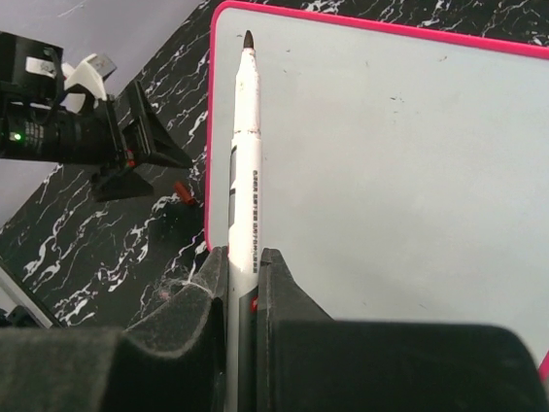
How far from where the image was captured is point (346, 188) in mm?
341

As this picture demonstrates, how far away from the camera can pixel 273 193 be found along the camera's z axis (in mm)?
399

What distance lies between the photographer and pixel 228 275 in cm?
11.3

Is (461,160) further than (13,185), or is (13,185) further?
(13,185)

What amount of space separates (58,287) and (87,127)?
0.259 metres

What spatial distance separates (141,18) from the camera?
784 mm

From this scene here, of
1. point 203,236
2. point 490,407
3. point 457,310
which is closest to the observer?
point 490,407

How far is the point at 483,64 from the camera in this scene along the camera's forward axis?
0.817 ft

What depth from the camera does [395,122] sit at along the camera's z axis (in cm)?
29.7

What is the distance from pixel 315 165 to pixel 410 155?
86 mm

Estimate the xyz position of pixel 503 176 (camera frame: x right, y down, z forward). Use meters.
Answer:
(0.140, -0.018, 0.258)

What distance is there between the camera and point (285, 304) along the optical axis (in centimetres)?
8.9

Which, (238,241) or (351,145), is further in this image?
(351,145)

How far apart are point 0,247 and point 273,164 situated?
52.9 centimetres

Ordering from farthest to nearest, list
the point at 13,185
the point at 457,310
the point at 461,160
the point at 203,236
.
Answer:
the point at 13,185
the point at 203,236
the point at 457,310
the point at 461,160

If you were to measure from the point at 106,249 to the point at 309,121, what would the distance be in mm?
381

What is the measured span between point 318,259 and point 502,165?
6.97 inches

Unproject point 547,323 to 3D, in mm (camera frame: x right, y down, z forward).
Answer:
(173, 74, 265)

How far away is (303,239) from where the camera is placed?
38.8cm

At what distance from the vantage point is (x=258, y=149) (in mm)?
130

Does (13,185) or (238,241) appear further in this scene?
(13,185)

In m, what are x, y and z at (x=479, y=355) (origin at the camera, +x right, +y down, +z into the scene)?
(0.016, 0.011, 0.032)

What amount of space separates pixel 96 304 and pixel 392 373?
1.916 feet
